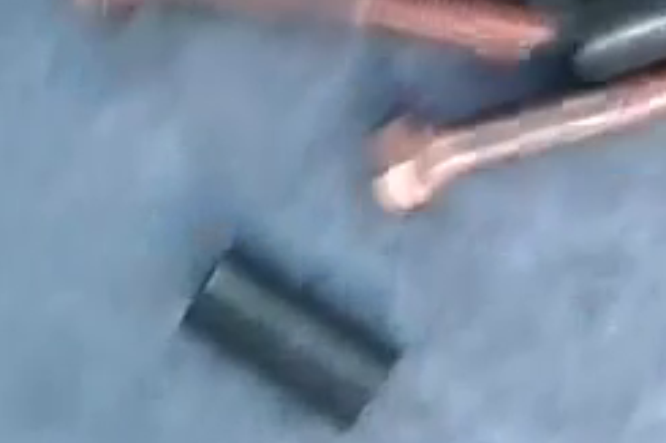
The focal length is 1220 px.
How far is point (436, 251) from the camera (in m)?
0.211
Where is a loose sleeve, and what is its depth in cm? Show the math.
Pixel: (284, 330)
Endpoints: (204, 273), (379, 387)
Span in the image = √((379 - 204)² + (387 - 273)²) = 209 px
Real span ≈ 3.4 cm
Distance = focal length × real span / span in the image = 1220 × 3.4 / 209 = 19.8 cm
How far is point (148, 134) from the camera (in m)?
0.205
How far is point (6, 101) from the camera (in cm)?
20.4
